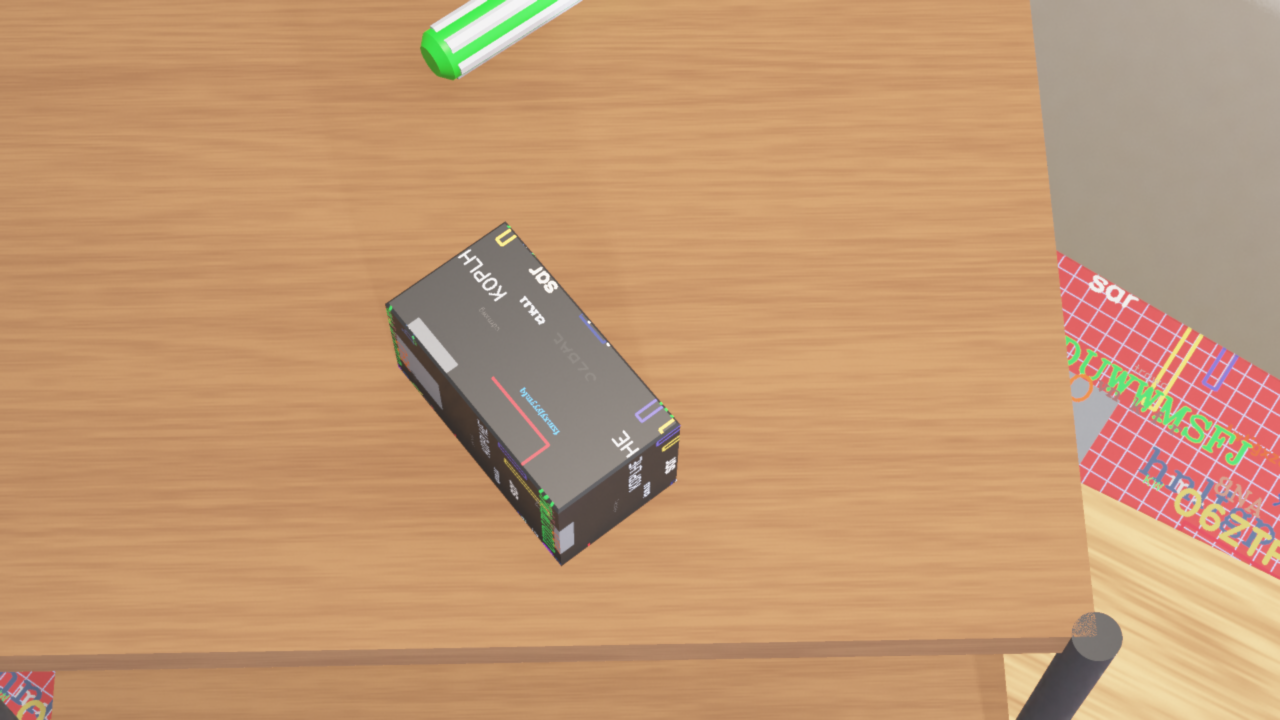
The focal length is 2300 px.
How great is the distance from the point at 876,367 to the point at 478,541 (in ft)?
0.41

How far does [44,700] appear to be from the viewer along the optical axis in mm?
919

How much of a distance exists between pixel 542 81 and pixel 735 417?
0.401ft

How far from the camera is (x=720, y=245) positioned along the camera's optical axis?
66.9 cm

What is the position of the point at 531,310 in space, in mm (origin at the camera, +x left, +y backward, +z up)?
(29, -612, 13)

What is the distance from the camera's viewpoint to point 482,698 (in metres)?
0.76

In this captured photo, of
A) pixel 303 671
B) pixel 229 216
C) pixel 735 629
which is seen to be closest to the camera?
pixel 735 629

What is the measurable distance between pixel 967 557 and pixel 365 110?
0.22 m

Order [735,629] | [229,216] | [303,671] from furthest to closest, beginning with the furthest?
[303,671], [229,216], [735,629]

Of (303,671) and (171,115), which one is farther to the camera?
(303,671)

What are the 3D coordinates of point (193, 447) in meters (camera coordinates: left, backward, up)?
(0.124, -0.642, -0.024)

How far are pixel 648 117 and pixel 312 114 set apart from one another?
3.94 inches

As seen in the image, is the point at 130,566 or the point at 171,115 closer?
the point at 130,566

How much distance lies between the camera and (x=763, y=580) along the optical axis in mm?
628

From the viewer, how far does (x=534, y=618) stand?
62.3 centimetres

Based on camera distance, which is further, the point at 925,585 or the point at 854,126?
the point at 854,126

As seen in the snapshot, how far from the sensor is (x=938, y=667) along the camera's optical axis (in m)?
0.77

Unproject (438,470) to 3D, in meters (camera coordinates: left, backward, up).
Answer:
(0.056, -0.640, -0.031)

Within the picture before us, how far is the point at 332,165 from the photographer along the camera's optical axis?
678 millimetres

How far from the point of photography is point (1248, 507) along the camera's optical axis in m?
0.96

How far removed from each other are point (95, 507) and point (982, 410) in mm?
248

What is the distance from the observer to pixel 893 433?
64.6 cm

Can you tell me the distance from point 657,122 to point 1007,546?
6.45 inches
